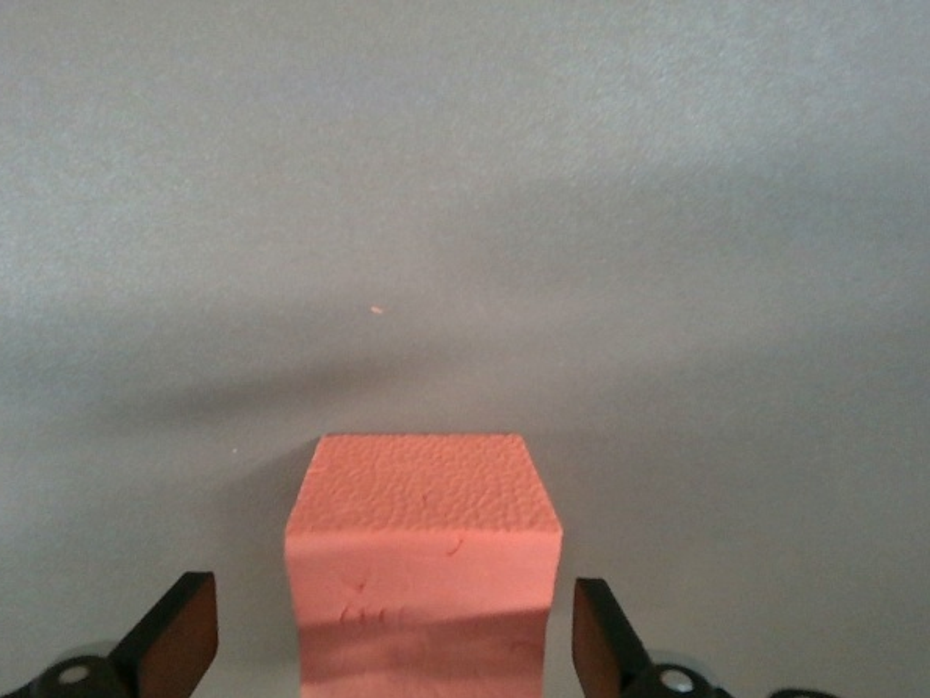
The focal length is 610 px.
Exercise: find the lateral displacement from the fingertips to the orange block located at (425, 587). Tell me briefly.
Just about 0.008 m to the right.
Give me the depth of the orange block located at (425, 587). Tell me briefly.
Approximately 0.130 m.
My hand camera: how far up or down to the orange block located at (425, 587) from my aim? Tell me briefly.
Estimate: 0.021 m up.
